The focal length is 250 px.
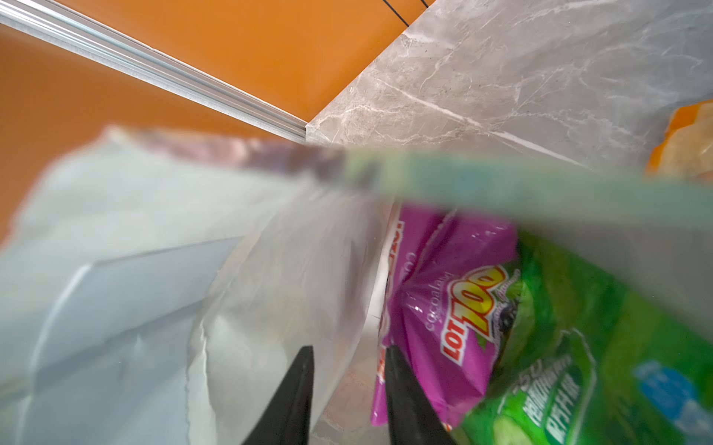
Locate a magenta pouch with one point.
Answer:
[444, 308]

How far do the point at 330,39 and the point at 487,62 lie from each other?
0.931 feet

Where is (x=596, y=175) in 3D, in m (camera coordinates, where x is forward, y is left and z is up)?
(0.203, -0.202, 0.032)

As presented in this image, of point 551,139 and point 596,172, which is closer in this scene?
point 596,172

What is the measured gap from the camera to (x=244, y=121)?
583 mm

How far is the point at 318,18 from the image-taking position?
416mm

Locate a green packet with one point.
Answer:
[578, 346]

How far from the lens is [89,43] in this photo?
415mm

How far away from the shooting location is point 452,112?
0.319 metres

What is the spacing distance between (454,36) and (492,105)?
12.4 centimetres

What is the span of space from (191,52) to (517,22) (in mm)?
526

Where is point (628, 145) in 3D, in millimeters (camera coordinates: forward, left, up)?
(193, -216, 52)

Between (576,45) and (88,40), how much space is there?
679 millimetres

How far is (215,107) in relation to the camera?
543 mm

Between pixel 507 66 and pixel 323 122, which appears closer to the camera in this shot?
pixel 507 66

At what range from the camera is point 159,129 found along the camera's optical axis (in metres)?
0.468

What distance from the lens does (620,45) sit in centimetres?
20.6

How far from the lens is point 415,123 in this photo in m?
0.364

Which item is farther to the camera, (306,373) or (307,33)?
(307,33)
